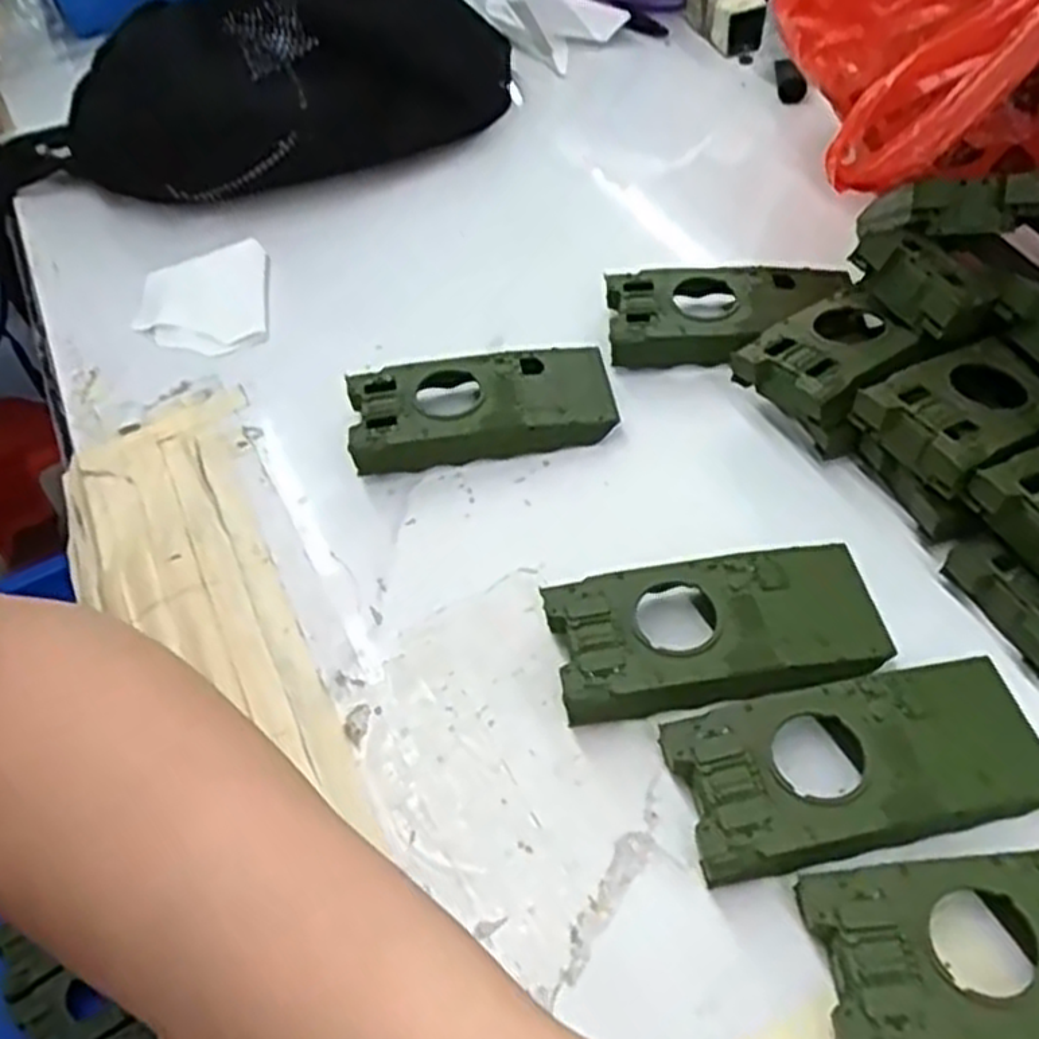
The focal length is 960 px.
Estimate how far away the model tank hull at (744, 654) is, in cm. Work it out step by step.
Edge pixels: (559, 674), (880, 615)
Real size ≈ 10.6 cm
Size in the image = √((880 − 559)² + (674 − 615)²) = 326 px
Depth = focal length × real size / size in the image = 960 × 10.6 / 326 = 31.2 cm
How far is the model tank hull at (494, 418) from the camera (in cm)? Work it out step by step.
Edge pixels: (348, 432), (612, 392)
Real size ≈ 10.8 cm
Size in the image = √((612 − 348)² + (432 − 392)²) = 267 px
Depth = focal length × real size / size in the image = 960 × 10.8 / 267 = 38.8 cm
